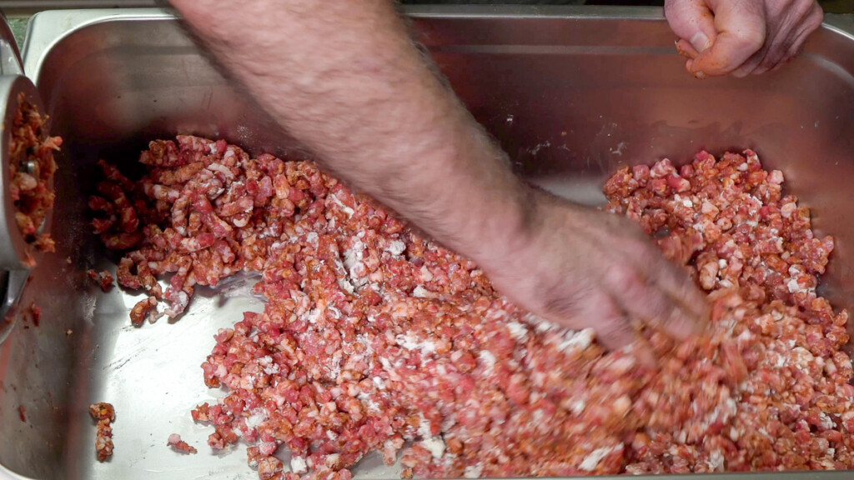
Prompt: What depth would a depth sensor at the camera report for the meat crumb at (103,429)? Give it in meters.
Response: 0.567 m

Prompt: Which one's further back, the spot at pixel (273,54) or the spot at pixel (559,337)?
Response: the spot at pixel (559,337)

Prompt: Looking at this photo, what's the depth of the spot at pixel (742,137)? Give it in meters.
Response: 0.661 m

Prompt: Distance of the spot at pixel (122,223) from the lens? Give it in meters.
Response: 0.623 m

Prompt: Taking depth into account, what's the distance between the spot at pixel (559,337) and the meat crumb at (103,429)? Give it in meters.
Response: 0.238 m

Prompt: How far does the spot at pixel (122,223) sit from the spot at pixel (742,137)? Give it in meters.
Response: 0.368 m

